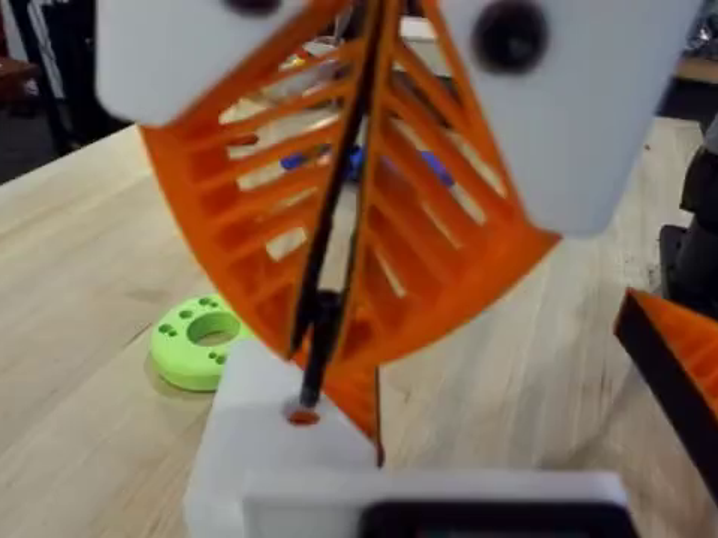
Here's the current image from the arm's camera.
<question>Can you tell how far the spot at pixel 199,344 is from the camera in inches?</question>
<answer>Roughly 16.1 inches.</answer>
<question>Farther one, the white holder at 255,447 or the orange ribbed wedge at 712,380?</question>
<answer>The orange ribbed wedge.</answer>
<question>What's the camera depth reading for the spot at pixel 528,514 in inches?</question>
<answer>Roughly 3.7 inches.</answer>
<question>Tell me how far it is between the orange ribbed wedge at 712,380 and the white holder at 255,447. Give it in inches.</question>
<answer>Roughly 5.1 inches.</answer>
